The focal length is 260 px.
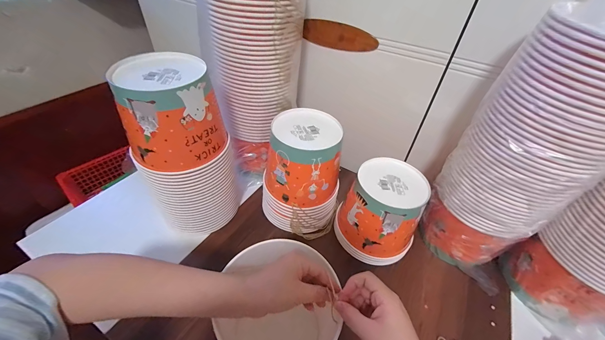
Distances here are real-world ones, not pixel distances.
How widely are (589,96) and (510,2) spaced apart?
0.691ft

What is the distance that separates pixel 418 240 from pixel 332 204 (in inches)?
8.21

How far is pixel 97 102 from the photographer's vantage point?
897 mm

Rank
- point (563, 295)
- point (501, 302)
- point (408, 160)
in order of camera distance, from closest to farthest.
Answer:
point (563, 295), point (501, 302), point (408, 160)

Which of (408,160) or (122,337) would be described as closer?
(122,337)

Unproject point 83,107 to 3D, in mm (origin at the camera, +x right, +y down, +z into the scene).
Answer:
(-737, -210, 862)

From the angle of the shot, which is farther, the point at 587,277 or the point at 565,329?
the point at 565,329

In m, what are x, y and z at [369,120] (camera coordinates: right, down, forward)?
(0.182, -0.136, 0.698)

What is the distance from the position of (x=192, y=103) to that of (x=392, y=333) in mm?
376

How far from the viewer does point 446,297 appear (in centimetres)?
48.0

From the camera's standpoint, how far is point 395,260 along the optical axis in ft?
1.71

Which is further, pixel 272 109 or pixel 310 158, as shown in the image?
pixel 272 109

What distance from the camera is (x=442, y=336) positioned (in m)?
0.43

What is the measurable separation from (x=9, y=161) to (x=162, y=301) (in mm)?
943

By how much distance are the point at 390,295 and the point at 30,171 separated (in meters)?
1.18

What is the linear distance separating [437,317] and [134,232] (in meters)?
0.70

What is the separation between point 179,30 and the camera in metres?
1.07

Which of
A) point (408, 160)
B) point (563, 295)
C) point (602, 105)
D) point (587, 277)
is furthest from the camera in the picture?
point (408, 160)

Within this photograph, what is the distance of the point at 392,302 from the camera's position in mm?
281

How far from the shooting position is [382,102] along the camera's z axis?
650mm

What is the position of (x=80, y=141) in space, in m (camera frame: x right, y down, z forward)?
(-0.805, -0.102, 0.930)

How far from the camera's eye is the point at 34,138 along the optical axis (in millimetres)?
808

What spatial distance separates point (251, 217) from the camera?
0.57 metres
